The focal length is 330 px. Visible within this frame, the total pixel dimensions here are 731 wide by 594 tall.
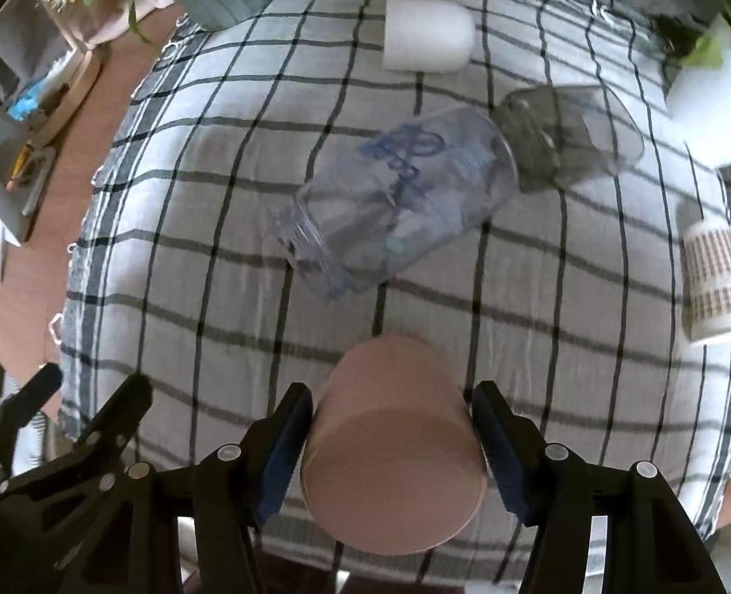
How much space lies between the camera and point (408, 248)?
0.503 ft

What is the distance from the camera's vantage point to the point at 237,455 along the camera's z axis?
7.3cm

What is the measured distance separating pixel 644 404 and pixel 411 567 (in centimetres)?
21.1

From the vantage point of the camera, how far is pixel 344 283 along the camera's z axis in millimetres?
156

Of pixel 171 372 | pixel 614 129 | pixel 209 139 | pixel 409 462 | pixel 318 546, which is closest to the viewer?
pixel 409 462

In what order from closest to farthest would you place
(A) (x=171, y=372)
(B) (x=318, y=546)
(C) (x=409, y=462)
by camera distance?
(C) (x=409, y=462) < (B) (x=318, y=546) < (A) (x=171, y=372)

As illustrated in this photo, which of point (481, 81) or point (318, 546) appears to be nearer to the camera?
point (318, 546)

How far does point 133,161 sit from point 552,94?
0.35 m

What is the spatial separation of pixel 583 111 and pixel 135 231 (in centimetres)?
34.5

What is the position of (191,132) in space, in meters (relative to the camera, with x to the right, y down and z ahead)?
(-0.153, -0.141, 0.229)

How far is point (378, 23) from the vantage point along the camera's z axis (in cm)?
23.2

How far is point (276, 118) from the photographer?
22.3 cm

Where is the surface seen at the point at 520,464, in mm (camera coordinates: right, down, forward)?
(37, 41, 65)

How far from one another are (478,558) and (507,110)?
30.2 cm

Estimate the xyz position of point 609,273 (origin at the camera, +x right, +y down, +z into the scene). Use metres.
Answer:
(0.173, -0.018, 0.187)

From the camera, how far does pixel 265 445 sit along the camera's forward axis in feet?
0.26

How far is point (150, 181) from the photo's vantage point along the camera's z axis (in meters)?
0.23

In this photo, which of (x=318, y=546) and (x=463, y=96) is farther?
(x=463, y=96)

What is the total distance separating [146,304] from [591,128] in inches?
13.21

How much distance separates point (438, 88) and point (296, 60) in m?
0.13

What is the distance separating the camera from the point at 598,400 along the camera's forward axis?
176 millimetres

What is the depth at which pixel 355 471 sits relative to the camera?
0.275 ft
